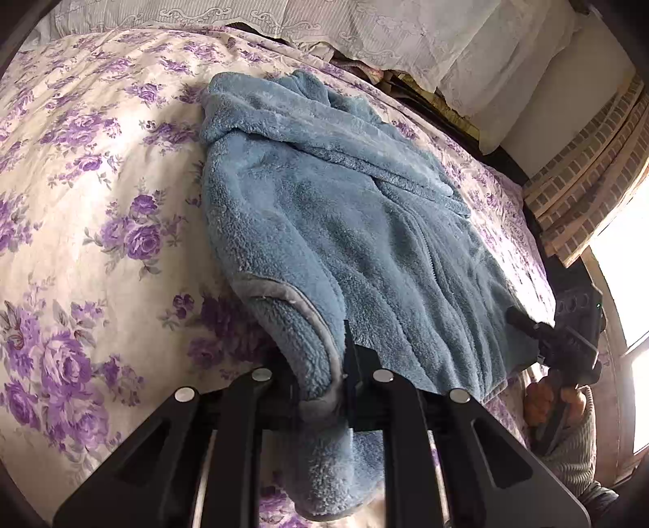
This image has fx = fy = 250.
> How much distance separates the camera from the surface at [452, 369] in centimeters? A rough figure will do. Digits only.
14
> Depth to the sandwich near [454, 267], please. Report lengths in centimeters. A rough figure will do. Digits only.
Can't see any sandwich.
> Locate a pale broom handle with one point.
No pale broom handle in this image.
